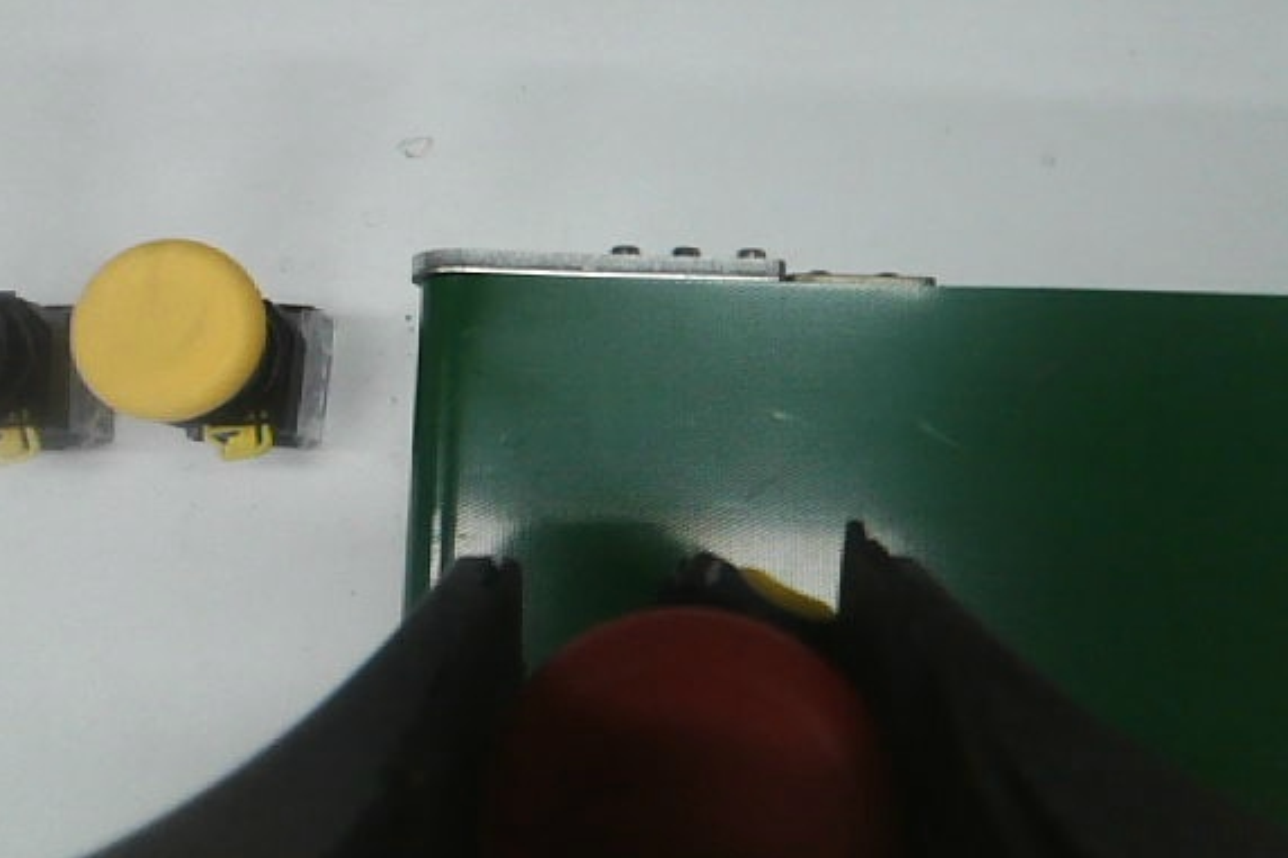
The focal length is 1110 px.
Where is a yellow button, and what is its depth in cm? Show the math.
Pixel: (167, 327)
Endpoints: (73, 332), (266, 332)
Span in pixels = 266 − 73 = 193 px
Actual span ≈ 3.8 cm
Depth = focal length × actual span ÷ span in pixels = 1110 × 3.8 ÷ 193 = 21.9 cm
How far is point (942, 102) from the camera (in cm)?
32.3
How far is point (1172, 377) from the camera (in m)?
0.24
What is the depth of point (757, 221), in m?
0.32
